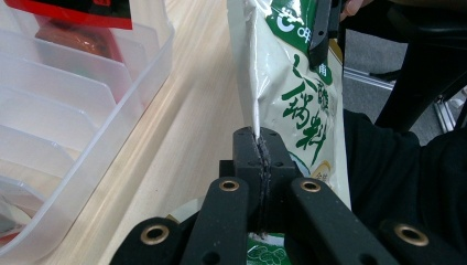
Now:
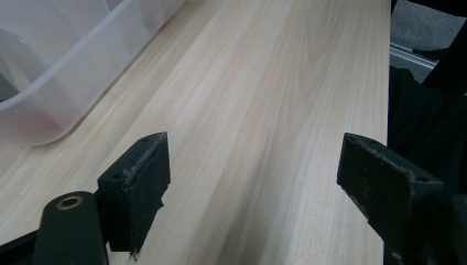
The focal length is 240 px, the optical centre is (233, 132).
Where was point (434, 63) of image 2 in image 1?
[390, 84]
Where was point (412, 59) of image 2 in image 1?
[370, 81]
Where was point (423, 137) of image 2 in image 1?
[383, 178]
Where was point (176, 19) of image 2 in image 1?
[153, 104]
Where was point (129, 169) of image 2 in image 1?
on the gripper
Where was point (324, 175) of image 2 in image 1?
hidden
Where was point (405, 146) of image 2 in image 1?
[370, 188]
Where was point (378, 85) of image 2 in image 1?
[336, 147]
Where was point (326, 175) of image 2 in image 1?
hidden
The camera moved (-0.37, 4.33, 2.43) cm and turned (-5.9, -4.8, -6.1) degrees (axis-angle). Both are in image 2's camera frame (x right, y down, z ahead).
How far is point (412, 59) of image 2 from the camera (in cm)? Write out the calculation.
In image 1: (370, 81)
Lens distortion: small
Corrected for the turn = (370, 81) rotated by (5.9, 4.8, 6.1) degrees = (409, 68)
Disparity in y = 68 - 59 = 9 px, too small to triangulate
Depth ≈ 118.2 cm
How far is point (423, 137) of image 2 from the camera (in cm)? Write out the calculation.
In image 1: (383, 178)
Lens distortion: small
Corrected for the turn = (383, 178) rotated by (5.9, 4.8, 6.1) degrees = (405, 172)
Disparity in y = 172 - 137 = 35 px
Pixels from centre = 172 - 132 = 40 px
Depth = (focal length × move down - pixels from centre × move ahead) / disparity = (240 × 4.33 - 40 × 2.43) / 35 = (1039.2 - 97.2) / 35 = 942 / 35 = 26.9 cm
